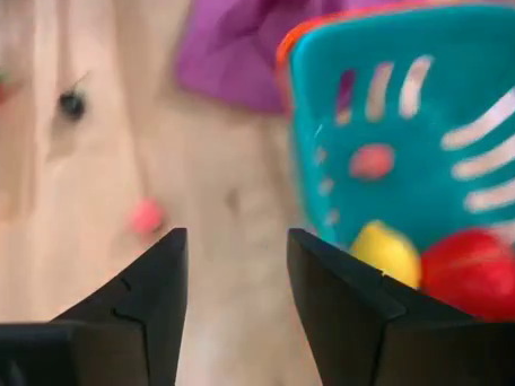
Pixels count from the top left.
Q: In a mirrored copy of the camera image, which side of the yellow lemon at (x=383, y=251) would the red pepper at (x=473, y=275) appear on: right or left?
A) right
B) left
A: B) left
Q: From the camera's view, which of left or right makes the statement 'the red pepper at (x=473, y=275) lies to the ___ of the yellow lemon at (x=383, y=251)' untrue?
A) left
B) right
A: A) left
